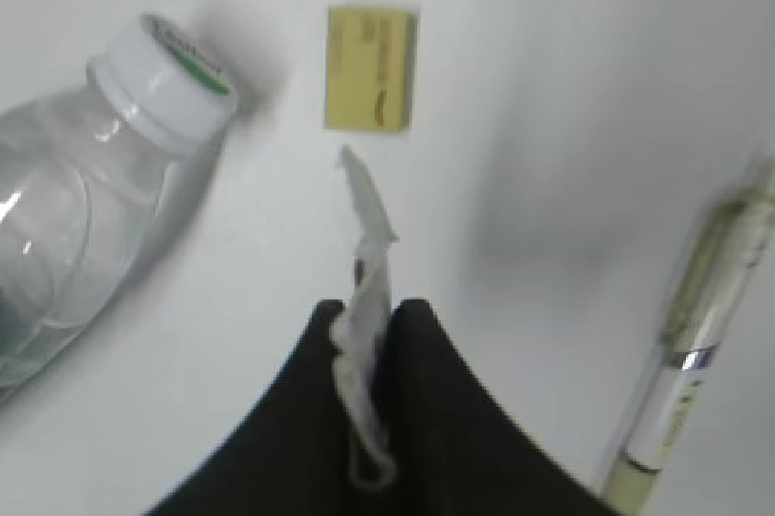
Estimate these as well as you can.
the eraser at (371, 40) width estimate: 2 centimeters.
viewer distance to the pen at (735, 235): 20 centimeters.
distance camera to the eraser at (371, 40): 19 centimeters.
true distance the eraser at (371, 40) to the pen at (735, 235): 11 centimeters.
